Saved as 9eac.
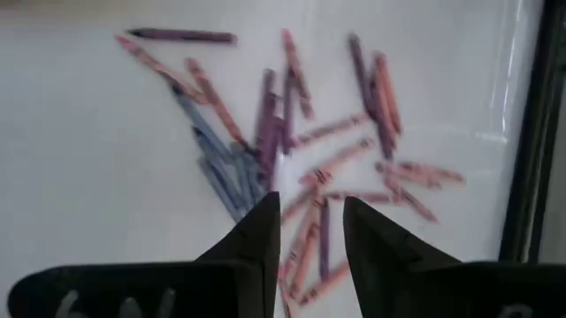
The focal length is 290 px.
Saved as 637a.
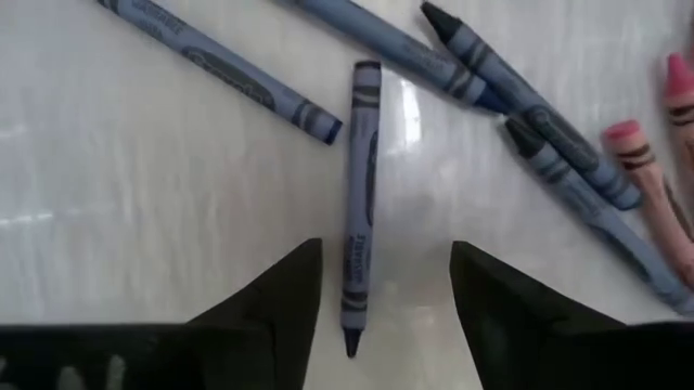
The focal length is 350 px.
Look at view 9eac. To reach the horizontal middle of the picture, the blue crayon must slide right.
